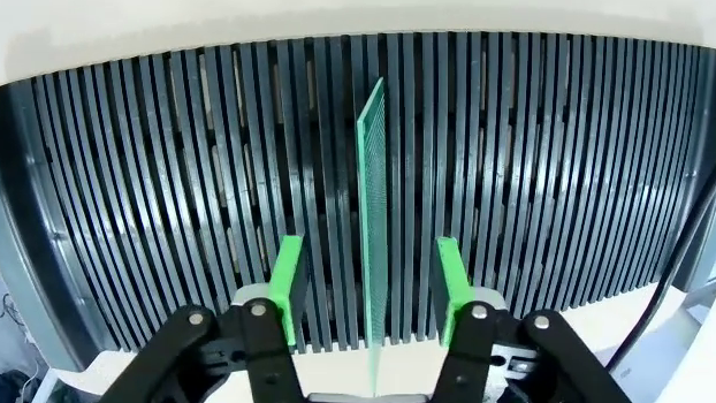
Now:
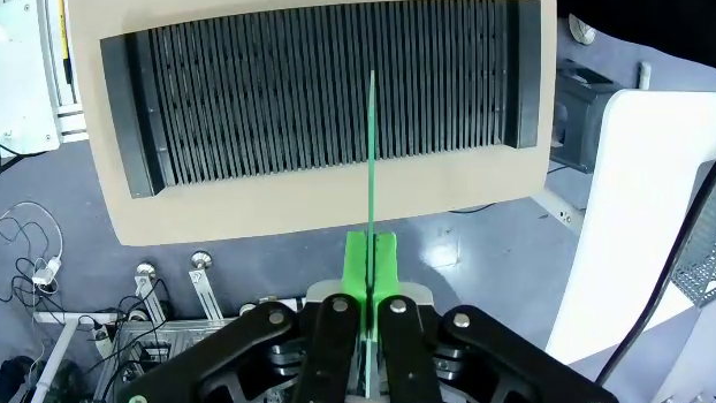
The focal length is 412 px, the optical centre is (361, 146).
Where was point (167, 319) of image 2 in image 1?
hidden
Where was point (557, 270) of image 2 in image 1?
hidden
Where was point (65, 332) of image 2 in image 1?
hidden
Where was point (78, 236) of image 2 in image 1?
hidden
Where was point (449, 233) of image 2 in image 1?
hidden
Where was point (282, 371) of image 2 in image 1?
on the gripper
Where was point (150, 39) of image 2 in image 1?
[36, 100]
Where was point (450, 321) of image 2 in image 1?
on the gripper
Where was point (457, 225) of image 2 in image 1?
hidden
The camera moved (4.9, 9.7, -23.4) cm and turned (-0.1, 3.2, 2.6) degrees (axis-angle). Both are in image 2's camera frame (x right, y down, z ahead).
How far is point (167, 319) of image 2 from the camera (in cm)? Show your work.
Match in image 1: hidden, so can't triangulate
Depth by eye ≈ 148.5 cm
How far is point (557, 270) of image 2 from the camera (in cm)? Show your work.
Match in image 1: hidden, so can't triangulate
Depth by eye ≈ 190.6 cm
